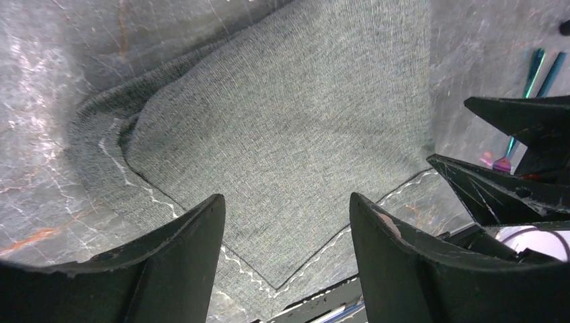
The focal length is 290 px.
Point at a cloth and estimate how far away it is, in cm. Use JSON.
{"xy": [279, 121], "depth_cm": 20.9}
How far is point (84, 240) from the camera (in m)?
0.17
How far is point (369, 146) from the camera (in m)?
0.27
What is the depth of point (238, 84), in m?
0.18
